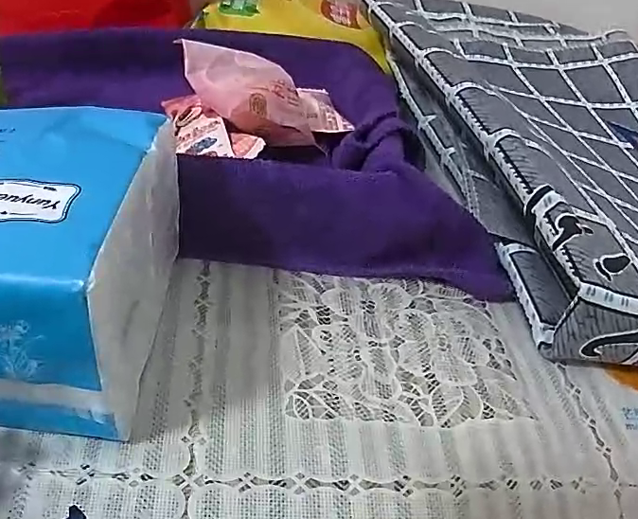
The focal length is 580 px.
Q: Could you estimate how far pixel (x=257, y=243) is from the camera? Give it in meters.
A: 0.199 m.
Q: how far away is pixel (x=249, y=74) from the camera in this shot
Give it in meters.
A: 0.244 m.
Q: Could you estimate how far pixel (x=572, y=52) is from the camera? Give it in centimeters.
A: 39.6 cm.
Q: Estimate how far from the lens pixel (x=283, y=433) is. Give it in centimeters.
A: 14.5 cm.
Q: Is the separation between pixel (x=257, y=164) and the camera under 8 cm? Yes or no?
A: No.
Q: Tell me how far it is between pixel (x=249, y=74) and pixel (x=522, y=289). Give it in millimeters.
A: 140 mm.
